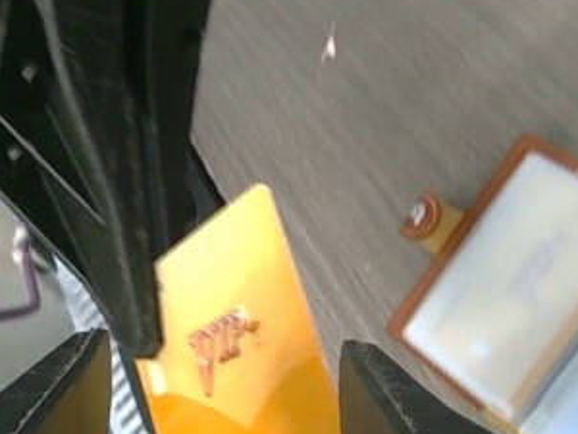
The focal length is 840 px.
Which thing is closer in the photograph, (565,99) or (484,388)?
(484,388)

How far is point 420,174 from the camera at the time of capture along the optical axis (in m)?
0.394

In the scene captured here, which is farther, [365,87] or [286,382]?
[365,87]

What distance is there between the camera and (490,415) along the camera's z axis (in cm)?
33.3

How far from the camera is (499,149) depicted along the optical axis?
0.374 meters

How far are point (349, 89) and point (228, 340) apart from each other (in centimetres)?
26.6

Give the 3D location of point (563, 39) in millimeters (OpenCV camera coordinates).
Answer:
(118, -76, 371)

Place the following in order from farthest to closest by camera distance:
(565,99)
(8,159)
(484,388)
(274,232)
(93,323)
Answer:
1. (93,323)
2. (565,99)
3. (484,388)
4. (8,159)
5. (274,232)

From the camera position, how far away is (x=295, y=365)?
0.178m

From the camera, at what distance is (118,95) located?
0.678 ft

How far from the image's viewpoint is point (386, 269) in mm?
391

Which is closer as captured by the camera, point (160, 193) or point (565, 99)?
point (160, 193)

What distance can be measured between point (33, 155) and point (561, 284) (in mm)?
205

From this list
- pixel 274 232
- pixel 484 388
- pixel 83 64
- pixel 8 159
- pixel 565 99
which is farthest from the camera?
pixel 565 99

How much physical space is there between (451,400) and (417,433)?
10.49 inches

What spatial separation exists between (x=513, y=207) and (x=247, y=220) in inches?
7.67

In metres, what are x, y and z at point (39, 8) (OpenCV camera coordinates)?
(-0.063, -0.052, 0.207)

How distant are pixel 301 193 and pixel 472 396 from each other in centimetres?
14.8

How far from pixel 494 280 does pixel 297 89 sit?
17.1 cm

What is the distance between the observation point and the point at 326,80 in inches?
17.73

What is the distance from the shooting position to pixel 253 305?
0.608ft

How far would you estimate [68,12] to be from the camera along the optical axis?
19.4cm

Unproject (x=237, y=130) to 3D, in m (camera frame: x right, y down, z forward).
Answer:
(-0.030, -0.049, 0.482)
